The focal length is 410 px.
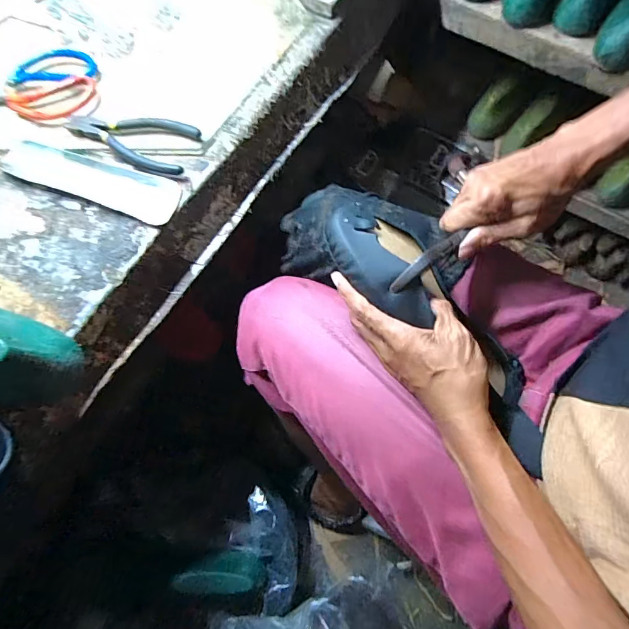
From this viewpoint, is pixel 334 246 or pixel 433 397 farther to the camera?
pixel 334 246

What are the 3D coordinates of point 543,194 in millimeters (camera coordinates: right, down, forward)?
(208, -109, 362)

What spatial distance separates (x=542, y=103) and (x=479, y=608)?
84.9 centimetres

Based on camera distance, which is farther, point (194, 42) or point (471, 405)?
point (194, 42)

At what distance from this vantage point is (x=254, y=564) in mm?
645

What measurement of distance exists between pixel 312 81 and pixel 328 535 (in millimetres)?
806

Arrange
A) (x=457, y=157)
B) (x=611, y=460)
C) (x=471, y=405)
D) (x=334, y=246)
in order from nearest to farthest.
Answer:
(x=611, y=460) → (x=471, y=405) → (x=334, y=246) → (x=457, y=157)

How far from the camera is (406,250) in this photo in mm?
426

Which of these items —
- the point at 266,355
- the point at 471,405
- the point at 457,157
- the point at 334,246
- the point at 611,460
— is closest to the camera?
the point at 611,460

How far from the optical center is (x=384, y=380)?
0.40m

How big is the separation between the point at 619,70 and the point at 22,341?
2.812 ft

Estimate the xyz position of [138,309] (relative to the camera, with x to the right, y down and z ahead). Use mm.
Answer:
(-190, -5, 449)

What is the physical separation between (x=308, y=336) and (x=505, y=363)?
214mm

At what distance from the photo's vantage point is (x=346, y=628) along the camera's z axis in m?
0.56

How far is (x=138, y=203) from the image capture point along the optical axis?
42.7 cm

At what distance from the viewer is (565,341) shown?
418mm

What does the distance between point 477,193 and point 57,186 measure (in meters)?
0.42

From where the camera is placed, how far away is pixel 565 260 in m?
0.99

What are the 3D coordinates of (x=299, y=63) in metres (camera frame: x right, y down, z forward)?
(-0.018, -0.306, 0.500)

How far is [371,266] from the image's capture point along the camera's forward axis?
389 millimetres

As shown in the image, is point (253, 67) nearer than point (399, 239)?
No

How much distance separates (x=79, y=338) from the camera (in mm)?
406

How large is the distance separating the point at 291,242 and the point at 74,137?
268 millimetres
